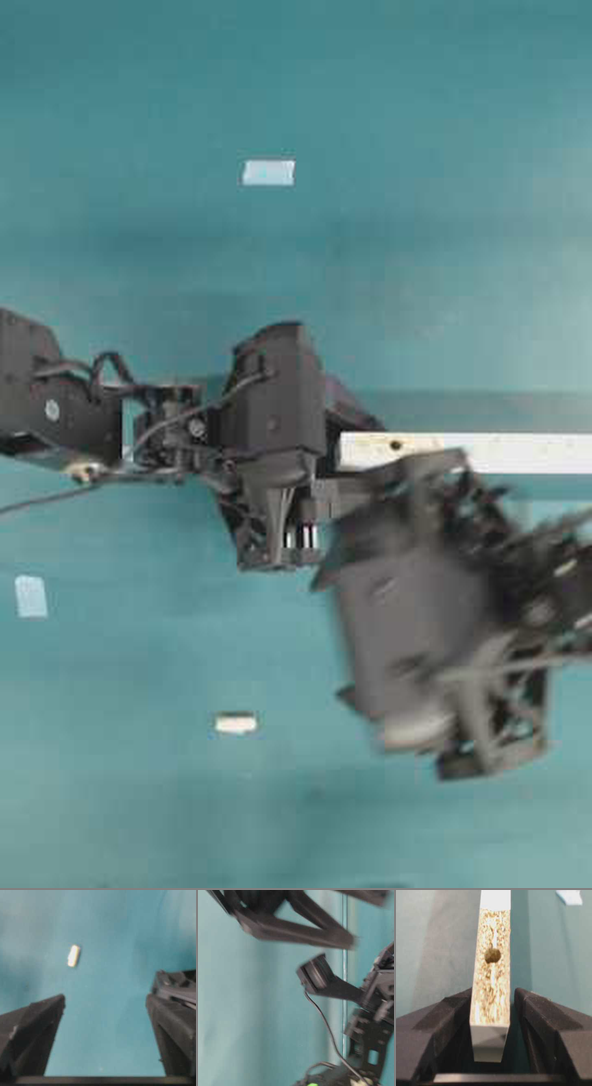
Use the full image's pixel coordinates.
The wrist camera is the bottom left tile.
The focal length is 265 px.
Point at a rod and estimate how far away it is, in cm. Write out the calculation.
Position in the image: (73, 955)
Endpoints: (71, 967), (76, 944)
Size in pixels = sqrt((76 - 71)^2 + (967 - 944)^2) = 24 px
True size: about 2.9 cm
Distance from the camera = focal length * true size / size in pixels = 265 * 2.9 / 24 = 32.0 cm
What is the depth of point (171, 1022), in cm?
11.0
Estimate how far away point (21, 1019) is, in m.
0.107
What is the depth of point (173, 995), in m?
0.270
